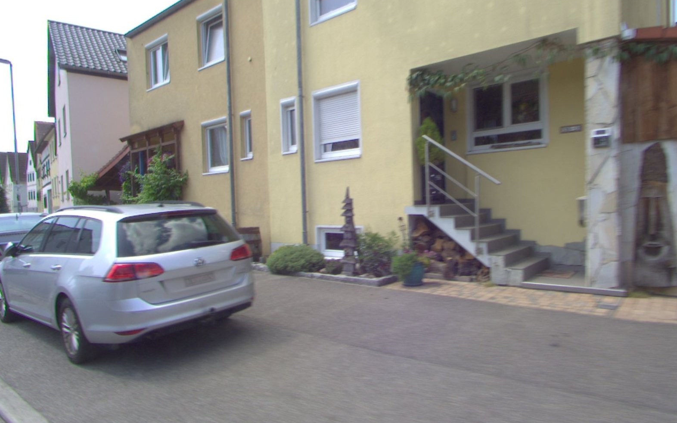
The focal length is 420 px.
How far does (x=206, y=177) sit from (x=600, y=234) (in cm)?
945

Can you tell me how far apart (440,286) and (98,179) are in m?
14.9

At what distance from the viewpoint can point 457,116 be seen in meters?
8.31

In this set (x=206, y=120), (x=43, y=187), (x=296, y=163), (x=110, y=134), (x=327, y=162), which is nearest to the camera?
(x=327, y=162)

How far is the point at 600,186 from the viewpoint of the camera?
549 centimetres

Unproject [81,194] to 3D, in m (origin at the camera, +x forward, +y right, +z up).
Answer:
(17.30, -10.23, 0.63)

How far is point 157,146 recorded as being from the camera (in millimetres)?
14660

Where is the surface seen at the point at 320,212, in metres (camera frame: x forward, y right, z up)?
(8.84, -0.38, -0.02)

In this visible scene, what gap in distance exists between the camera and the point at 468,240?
670 cm

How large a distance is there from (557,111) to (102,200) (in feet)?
57.0

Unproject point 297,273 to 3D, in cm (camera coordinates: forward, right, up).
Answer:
(795, -76, -112)

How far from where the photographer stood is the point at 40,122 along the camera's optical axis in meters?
52.5

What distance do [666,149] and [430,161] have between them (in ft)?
10.7

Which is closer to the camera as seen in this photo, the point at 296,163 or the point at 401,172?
the point at 401,172

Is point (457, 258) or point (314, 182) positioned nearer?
point (457, 258)

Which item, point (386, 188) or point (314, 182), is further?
point (314, 182)

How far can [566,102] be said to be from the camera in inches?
274

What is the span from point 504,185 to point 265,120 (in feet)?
17.9

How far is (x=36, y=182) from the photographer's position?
5988 cm

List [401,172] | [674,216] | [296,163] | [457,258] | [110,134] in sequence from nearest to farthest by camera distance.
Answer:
[674,216], [457,258], [401,172], [296,163], [110,134]

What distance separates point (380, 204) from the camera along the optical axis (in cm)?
782

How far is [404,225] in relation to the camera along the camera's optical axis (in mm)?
7484

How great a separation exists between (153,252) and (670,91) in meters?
6.30
